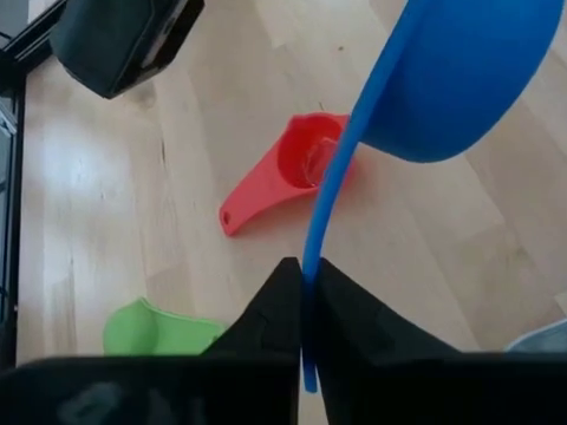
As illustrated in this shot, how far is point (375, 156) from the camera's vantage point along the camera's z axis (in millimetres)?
291

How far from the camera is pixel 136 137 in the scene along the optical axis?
418 mm

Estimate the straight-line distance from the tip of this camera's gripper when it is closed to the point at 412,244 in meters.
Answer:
0.170

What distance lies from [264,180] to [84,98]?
1.094 ft

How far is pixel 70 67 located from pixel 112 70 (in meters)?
0.011

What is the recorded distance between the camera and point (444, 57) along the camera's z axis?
91mm

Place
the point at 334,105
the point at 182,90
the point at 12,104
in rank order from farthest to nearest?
1. the point at 12,104
2. the point at 182,90
3. the point at 334,105

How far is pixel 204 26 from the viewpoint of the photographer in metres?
0.426

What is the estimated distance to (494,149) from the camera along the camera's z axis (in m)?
0.256

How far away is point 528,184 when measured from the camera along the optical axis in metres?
0.241

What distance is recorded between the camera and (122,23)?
3.54 inches

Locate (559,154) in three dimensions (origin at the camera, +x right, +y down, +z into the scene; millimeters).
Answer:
(171, -36, 239)

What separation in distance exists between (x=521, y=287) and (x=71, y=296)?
0.393m

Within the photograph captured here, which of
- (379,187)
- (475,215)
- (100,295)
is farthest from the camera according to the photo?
(100,295)

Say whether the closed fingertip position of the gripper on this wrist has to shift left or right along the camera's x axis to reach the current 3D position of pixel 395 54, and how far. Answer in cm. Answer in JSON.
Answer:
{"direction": "right", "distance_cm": 1.8}

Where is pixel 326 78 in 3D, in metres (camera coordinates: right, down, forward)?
(0.037, -0.116, 0.333)

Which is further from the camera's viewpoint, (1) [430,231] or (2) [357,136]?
(1) [430,231]

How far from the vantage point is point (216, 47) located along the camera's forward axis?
406 millimetres

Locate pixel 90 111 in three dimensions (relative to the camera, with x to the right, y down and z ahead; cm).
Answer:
(-24.3, -12.7, 47.4)

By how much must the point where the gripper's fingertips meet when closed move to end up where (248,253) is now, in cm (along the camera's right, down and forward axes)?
(-3.6, 1.5, 20.3)

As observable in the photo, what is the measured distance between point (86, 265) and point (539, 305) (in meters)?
0.388

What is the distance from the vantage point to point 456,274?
0.243m

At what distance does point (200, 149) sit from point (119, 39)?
0.283m

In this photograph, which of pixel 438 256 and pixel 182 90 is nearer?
pixel 438 256

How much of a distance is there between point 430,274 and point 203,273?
0.589 feet

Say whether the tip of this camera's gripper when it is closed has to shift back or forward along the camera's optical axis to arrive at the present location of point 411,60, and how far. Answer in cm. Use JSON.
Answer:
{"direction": "back", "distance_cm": 1.8}
